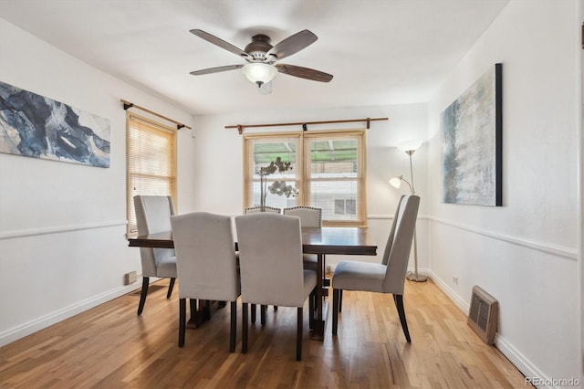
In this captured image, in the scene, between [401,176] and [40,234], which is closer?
[40,234]

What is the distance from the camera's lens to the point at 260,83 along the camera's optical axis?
2.52 metres

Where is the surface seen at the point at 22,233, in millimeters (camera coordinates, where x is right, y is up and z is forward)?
(-2148, -309, 2432)

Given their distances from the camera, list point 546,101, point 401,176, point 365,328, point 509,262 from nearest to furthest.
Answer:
point 546,101, point 509,262, point 365,328, point 401,176

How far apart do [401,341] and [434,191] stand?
229 centimetres

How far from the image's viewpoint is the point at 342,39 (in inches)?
101

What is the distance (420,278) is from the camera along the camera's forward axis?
158 inches

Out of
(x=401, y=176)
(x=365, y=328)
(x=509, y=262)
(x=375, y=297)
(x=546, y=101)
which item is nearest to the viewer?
(x=546, y=101)

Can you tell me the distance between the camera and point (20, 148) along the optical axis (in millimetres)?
2428

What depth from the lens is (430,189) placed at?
166 inches

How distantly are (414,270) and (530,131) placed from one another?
2794mm

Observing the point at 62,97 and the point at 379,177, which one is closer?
the point at 62,97

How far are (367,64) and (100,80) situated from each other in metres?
2.79

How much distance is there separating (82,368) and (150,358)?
0.40 metres

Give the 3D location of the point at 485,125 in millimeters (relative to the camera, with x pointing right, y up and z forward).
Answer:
(1506, 535, 2371)

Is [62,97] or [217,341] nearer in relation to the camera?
[217,341]

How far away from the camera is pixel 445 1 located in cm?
206

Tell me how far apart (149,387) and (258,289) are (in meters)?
0.83

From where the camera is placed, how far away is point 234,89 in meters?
3.80

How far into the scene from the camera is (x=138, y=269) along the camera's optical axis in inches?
146

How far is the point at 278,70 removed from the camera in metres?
2.51

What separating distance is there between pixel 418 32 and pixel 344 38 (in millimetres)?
588

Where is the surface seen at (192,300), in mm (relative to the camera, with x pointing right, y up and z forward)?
(-866, -930, 2672)
